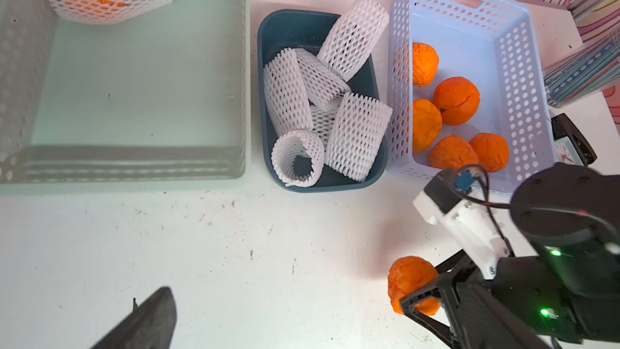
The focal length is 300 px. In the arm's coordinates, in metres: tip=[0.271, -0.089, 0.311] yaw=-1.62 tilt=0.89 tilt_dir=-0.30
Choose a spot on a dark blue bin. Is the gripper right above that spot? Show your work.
Dark blue bin: at (273, 29)
Going straight down, the gripper lands at: (246, 274)
Gap right in the picture ≈ 0.008 m
Gap up in the picture ≈ 0.305 m
Picture right, in the arm's axes = (cos(yaw), sin(yaw)) = (cos(-1.62), sin(-1.62)) = (-0.049, -0.999)
Picture up, in the arm's axes = (-sin(yaw), cos(yaw)) = (0.999, -0.049)
Move = gap right × picture right + gap up × picture up = 0.008 × (-0.049, -0.999) + 0.305 × (0.999, -0.049) = (0.304, -0.023) m
Target = tip + move = (0.271, -0.089) + (0.304, -0.023) = (0.575, -0.112) m
Length of the move = √(0.304² + (-0.023)²) = 0.305 m
Lined up (within 0.02 m)? 0.305 ≥ 0.02, so no
